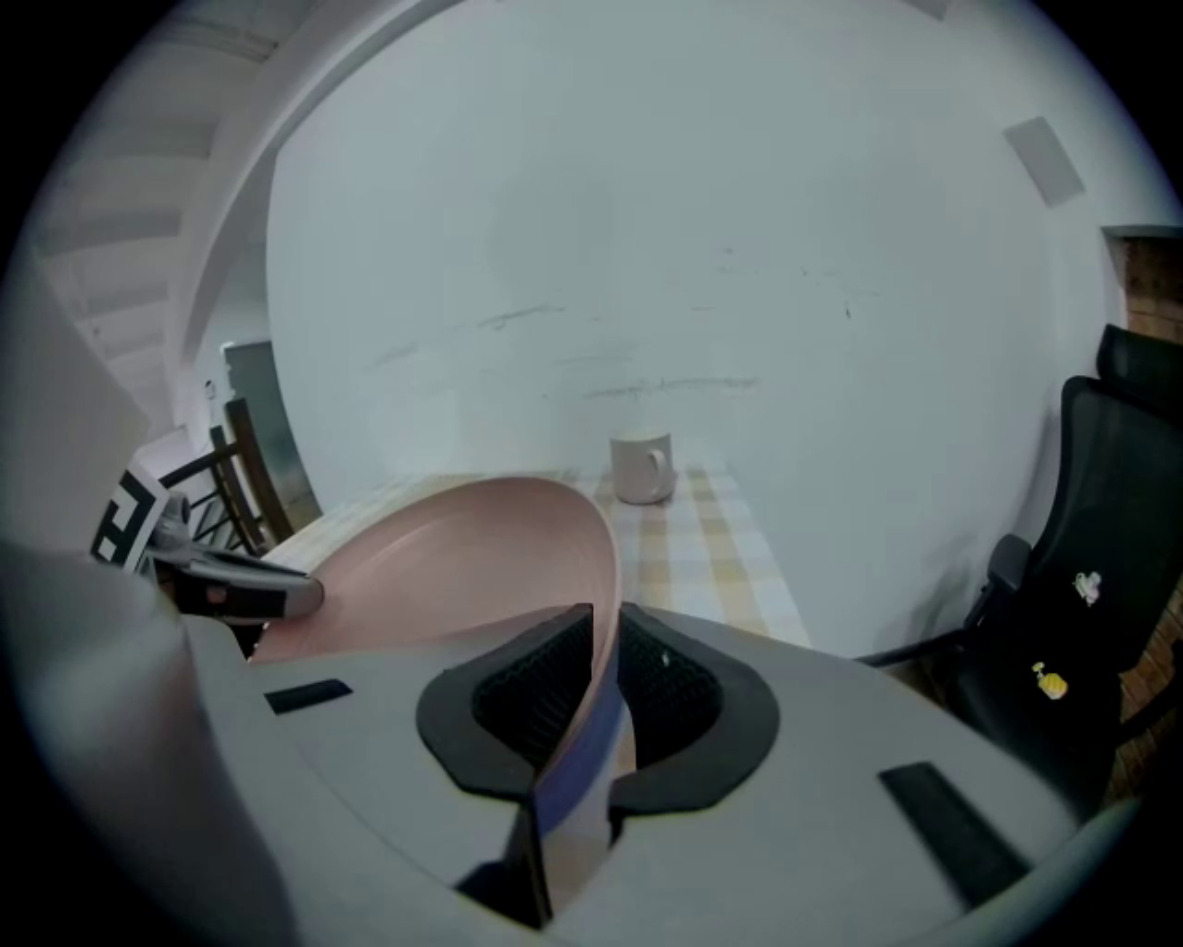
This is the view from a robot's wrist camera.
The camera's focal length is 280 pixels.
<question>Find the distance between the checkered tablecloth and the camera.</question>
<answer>10.6 inches</answer>
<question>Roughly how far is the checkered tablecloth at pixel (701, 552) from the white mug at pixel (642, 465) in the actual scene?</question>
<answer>5.0 inches</answer>
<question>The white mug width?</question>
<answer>3.0 inches</answer>
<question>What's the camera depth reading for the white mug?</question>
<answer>13.6 inches</answer>
